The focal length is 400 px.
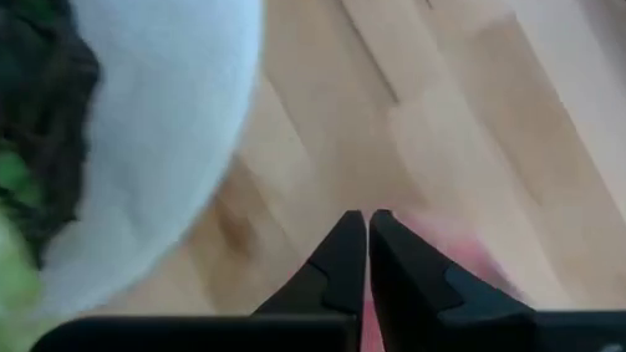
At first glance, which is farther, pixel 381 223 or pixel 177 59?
pixel 177 59

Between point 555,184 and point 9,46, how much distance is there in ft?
0.92

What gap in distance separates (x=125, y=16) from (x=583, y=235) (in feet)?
0.91

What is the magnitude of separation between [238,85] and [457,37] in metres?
0.12

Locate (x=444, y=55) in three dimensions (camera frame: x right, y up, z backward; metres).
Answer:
(0.074, 0.068, -0.222)

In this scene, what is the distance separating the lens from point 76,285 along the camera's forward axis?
9.17 inches

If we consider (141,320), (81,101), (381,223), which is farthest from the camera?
(81,101)

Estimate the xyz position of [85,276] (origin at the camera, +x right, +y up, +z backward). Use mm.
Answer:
(-126, -56, -232)

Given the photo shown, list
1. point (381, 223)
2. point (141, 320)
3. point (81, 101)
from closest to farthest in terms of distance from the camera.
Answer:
point (141, 320) → point (381, 223) → point (81, 101)

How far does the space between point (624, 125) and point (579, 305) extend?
10.3cm

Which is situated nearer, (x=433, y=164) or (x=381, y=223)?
(x=381, y=223)

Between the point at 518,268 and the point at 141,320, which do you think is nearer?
the point at 141,320

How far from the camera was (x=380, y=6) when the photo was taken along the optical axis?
22.5cm

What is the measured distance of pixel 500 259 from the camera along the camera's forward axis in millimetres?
221

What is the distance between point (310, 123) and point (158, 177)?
88mm

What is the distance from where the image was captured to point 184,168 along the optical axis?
0.22 m

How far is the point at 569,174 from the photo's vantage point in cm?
21.6

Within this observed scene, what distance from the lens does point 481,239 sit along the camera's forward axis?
222mm

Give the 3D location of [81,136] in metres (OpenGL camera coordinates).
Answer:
(-0.121, 0.021, -0.218)

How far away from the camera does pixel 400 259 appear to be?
7.7cm

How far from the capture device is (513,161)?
0.22 metres

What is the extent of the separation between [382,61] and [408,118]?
0.116 feet

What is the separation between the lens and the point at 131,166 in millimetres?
225
